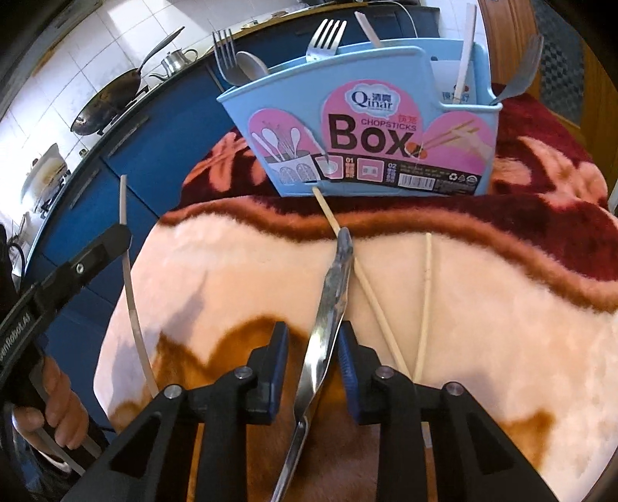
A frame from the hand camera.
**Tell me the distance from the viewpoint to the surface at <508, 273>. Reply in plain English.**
About 10.0 centimetres from the camera.

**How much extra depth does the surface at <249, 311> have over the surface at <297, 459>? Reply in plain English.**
About 6.4 centimetres further away.

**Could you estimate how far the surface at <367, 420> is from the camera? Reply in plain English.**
It's 6.3 centimetres away.

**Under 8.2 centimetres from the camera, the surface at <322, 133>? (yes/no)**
No.

